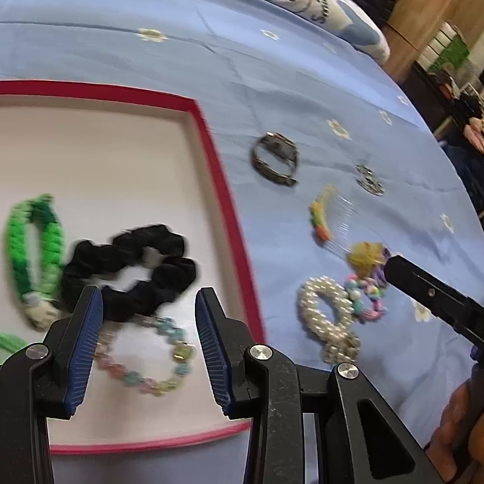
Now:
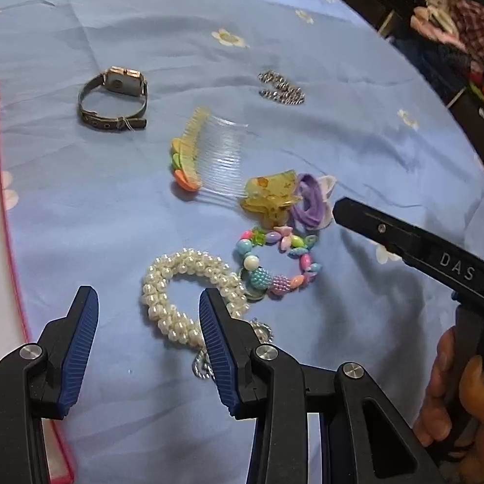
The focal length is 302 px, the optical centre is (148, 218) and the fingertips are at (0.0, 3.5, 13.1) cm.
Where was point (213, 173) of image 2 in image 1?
[335, 232]
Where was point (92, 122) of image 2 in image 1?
[262, 170]
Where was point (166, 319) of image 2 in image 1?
[314, 317]
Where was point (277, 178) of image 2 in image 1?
[374, 245]
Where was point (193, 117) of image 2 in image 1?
[325, 189]
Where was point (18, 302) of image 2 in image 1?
[249, 289]
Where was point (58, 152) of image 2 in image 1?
[241, 185]
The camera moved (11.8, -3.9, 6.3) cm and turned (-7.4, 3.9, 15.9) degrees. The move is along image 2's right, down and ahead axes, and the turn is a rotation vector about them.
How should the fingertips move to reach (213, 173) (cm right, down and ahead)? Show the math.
In image 1: (335, 232)
Lens distortion: too large to triangulate
Depth by eye ≈ 21.6 cm
Right of the camera ≈ 4.8 cm
Down from the camera ≈ -3.3 cm
From the fingertips = (right, down, depth) - fingertips = (4.8, -3.3, 21.6) - (0.0, 3.5, 13.1) = (4.8, -6.8, 8.5) cm
Between the fingers? no
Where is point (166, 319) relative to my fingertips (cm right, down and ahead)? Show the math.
In image 1: (314, 317)
Lens distortion: too large to triangulate
Depth by eye ≈ 15.1 cm
Right of the camera ≈ 0.9 cm
Down from the camera ≈ 5.2 cm
From the fingertips = (right, down, depth) - fingertips = (0.9, 5.2, 15.1) - (0.0, 3.5, 13.1) = (0.9, 1.7, 2.0) cm
Between the fingers? no
